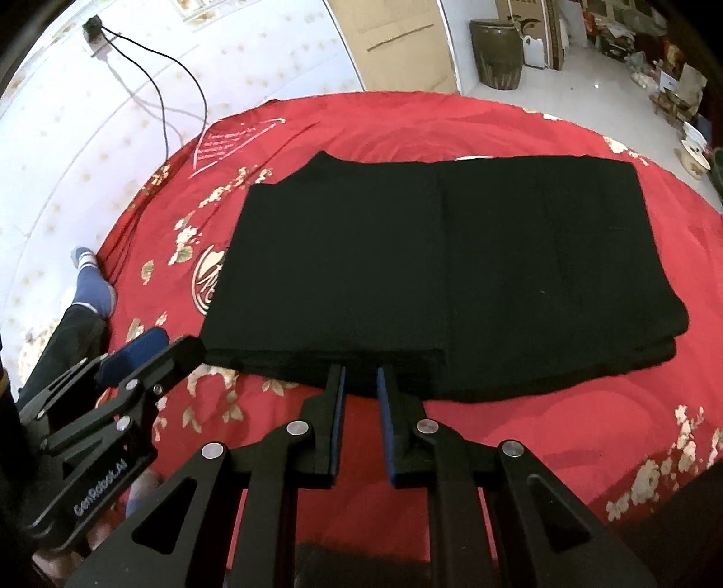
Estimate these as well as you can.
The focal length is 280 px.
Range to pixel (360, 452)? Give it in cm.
15.6 cm

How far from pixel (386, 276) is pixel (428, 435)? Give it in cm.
13.3 cm

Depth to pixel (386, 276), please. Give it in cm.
19.3 cm

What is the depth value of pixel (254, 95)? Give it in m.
0.534 m

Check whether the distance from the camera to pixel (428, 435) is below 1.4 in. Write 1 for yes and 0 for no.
0

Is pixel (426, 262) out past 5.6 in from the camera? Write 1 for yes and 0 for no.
1

